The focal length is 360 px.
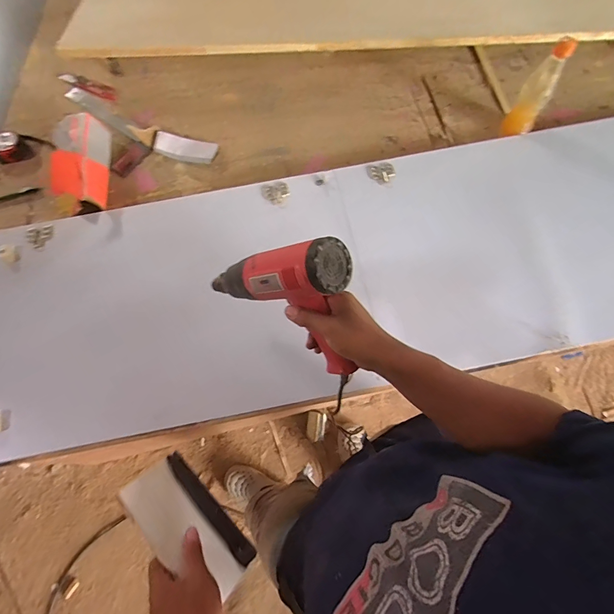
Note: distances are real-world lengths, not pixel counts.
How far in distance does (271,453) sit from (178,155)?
1123 millimetres

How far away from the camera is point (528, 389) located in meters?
1.495

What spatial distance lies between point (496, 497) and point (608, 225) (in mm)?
820

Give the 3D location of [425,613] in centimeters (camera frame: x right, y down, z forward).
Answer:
(8.0, 20.6, 24.2)

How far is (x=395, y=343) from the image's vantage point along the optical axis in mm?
446

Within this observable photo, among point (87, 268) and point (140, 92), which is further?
point (140, 92)

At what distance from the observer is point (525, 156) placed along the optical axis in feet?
2.595

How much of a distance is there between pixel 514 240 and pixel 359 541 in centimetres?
79.2

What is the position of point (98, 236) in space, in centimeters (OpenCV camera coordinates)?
(-44.2, -15.0, 76.6)

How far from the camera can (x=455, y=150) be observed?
807mm

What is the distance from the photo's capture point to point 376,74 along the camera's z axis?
0.925 meters

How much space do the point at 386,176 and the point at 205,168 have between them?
40.8cm

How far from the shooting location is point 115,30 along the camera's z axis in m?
1.029

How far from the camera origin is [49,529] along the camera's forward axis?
1.373 meters

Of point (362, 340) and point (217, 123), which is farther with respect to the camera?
point (217, 123)

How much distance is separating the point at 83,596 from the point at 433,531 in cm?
163.3

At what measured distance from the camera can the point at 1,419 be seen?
637 millimetres

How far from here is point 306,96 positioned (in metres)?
0.916

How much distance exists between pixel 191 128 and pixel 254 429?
1.105 m

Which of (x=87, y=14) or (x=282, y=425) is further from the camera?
(x=282, y=425)

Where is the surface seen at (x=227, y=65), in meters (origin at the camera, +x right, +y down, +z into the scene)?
(-0.207, -0.633, 0.946)

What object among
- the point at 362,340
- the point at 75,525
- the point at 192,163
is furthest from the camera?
the point at 75,525

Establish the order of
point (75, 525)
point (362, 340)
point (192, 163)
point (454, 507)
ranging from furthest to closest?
point (75, 525) > point (192, 163) > point (362, 340) > point (454, 507)
